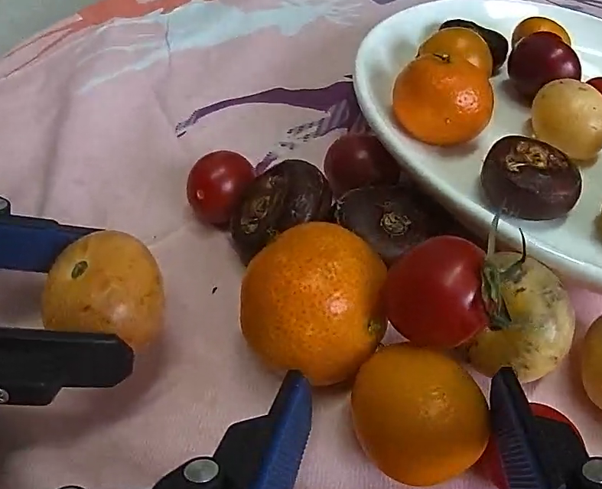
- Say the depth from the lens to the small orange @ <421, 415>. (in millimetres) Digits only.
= 104
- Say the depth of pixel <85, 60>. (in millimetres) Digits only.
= 306
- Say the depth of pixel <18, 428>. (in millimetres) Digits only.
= 138
